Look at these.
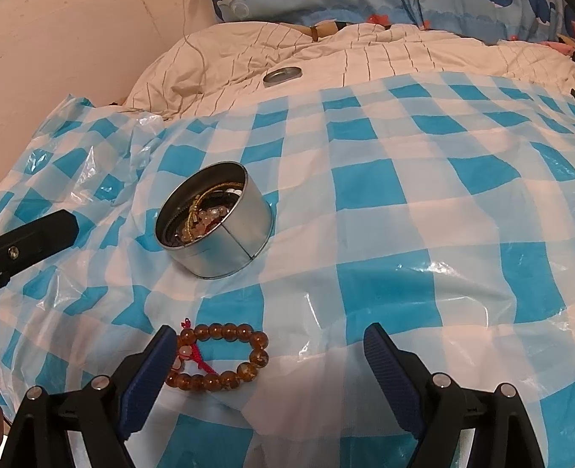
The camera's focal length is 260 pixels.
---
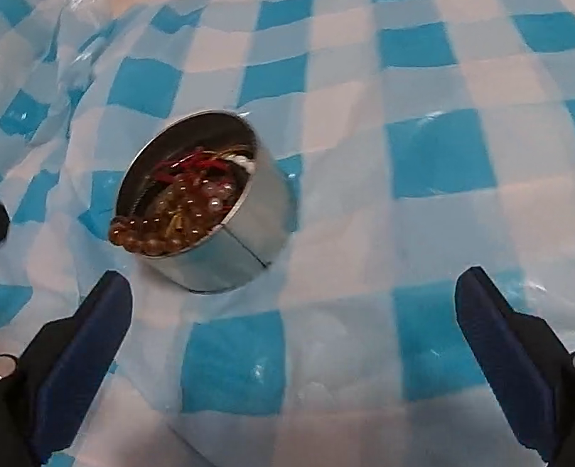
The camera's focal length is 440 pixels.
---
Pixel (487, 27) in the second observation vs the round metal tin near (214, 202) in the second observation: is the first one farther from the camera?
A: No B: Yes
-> B: Yes
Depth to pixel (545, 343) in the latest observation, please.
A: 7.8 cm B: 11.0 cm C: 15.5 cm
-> A: 7.8 cm
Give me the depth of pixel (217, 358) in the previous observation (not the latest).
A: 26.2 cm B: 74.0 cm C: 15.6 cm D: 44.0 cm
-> C: 15.6 cm
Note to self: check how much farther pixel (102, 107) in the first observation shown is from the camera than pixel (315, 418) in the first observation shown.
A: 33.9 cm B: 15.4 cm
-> A: 33.9 cm
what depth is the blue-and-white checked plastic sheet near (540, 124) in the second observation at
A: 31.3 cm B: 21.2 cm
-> B: 21.2 cm
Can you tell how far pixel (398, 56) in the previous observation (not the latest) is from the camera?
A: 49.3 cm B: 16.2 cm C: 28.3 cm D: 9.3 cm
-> A: 49.3 cm
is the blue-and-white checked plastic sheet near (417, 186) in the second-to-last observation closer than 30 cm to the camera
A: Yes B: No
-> A: Yes
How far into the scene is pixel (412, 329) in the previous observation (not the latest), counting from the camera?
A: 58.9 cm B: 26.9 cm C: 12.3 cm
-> C: 12.3 cm
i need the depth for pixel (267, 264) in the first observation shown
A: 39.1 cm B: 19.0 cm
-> B: 19.0 cm
